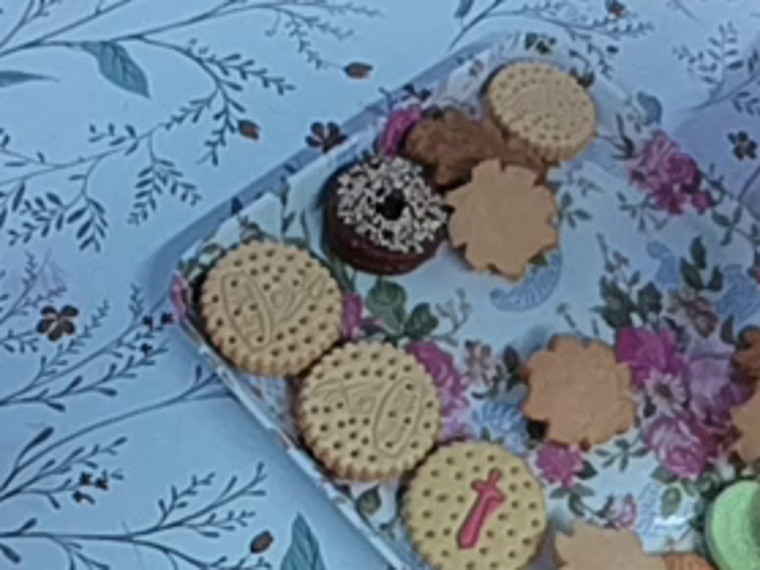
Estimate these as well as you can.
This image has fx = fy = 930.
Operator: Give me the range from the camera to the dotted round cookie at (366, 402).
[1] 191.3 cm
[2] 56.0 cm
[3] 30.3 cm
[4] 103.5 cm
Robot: 3
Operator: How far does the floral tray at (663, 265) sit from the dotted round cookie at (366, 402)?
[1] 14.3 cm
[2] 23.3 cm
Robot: 1
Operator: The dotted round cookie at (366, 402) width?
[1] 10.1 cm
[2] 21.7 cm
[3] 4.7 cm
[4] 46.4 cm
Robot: 3
